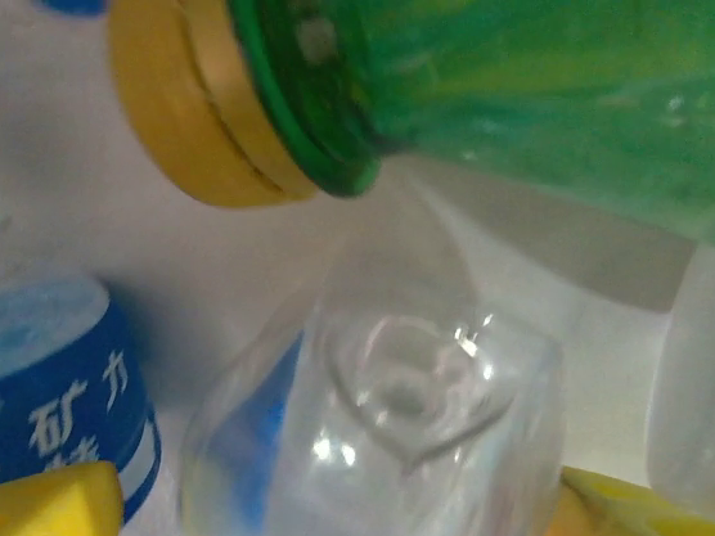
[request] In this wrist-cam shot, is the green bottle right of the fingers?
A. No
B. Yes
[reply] B
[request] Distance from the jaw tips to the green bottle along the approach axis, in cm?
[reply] 0.8 cm
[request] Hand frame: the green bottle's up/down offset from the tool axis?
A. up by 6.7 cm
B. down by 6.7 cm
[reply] A
